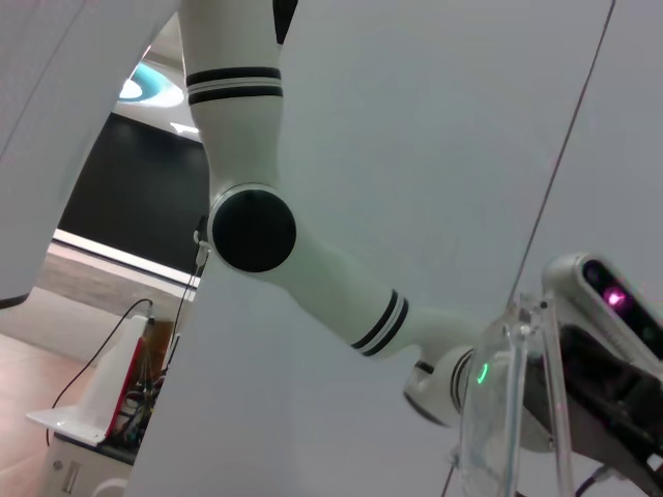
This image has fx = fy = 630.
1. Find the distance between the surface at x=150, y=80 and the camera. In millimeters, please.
Approx. 3007 millimeters.
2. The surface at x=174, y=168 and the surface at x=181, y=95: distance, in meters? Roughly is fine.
Approx. 0.92 meters.
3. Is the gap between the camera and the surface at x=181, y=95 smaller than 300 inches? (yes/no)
Yes.
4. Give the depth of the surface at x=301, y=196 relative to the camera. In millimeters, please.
Approx. 794 millimeters.
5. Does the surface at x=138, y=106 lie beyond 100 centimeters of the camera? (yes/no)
Yes.
